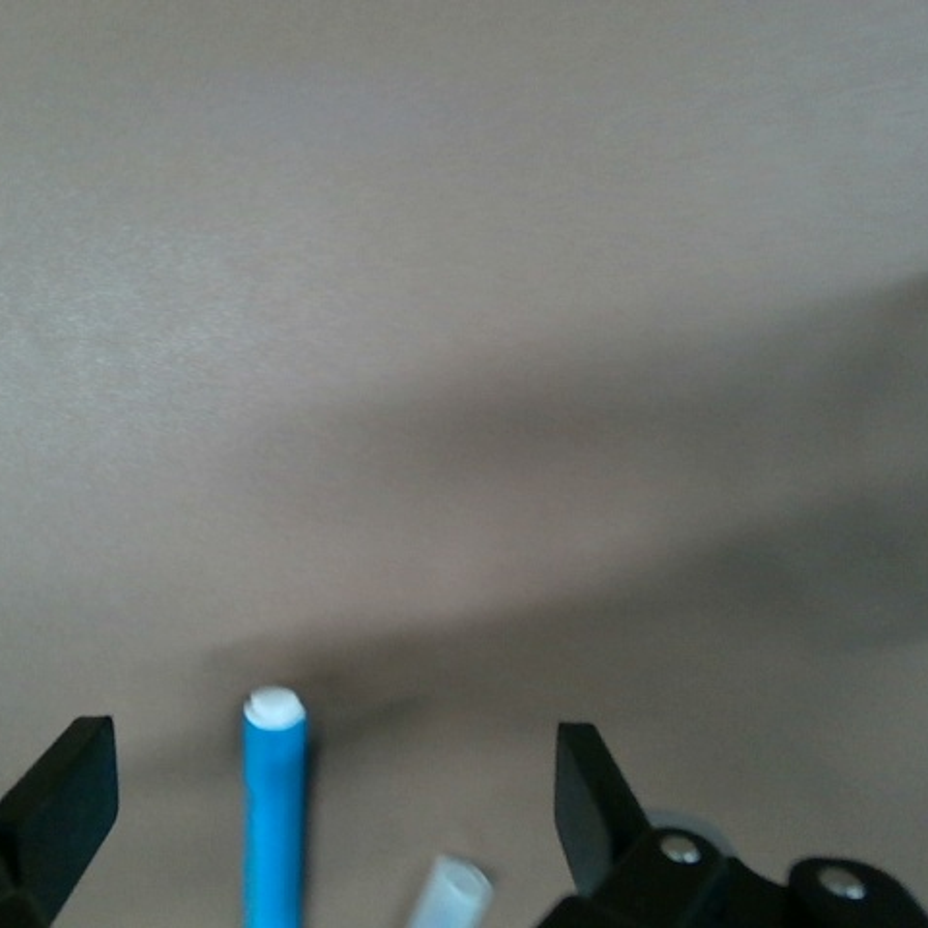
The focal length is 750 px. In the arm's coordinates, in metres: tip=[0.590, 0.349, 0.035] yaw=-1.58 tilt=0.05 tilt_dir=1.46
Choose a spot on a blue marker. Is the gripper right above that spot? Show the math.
Blue marker: pixel (275, 716)
Where the gripper would land: (358, 672)
Gap right in the picture ~ -0.021 m
Gap up in the picture ~ -0.008 m
Picture right, in the arm's axes = (cos(yaw), sin(yaw)) = (cos(-1.58), sin(-1.58)) = (-0.009, -1.000)
Picture up, in the arm's axes = (-sin(yaw), cos(yaw)) = (1.000, -0.009)
Move = gap right * picture right + gap up * picture up = -0.021 * (-0.009, -1.000) + (-0.008) * (1.000, -0.009) = (-0.008, 0.021) m
Goal = tip + move = (0.590, 0.349) + (-0.008, 0.021) = (0.582, 0.370) m
Distance to move = sqrt((-0.008)**2 + 0.021**2) = 0.022 m
Lined up (within 0.02 m)? 0.022 >= 0.02, so no
